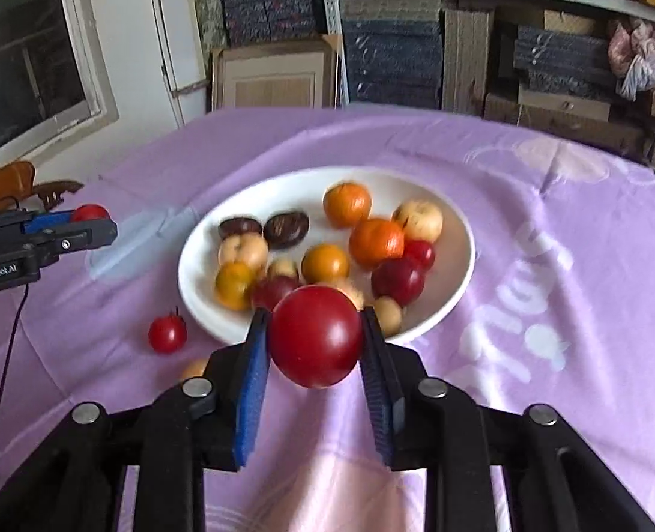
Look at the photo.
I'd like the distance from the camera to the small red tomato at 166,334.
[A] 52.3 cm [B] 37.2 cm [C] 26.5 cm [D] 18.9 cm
[C]
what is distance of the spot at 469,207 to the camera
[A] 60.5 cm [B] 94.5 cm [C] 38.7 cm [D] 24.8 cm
[C]
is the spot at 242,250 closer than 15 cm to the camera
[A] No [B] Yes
[A]
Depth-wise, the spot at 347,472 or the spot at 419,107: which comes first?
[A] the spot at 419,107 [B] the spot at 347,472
[B]
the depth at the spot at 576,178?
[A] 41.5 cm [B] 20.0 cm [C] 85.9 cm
[A]
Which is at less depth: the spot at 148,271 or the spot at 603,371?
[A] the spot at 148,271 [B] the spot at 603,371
[B]
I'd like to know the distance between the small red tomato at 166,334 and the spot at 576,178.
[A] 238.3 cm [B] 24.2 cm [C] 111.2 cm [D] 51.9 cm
[D]
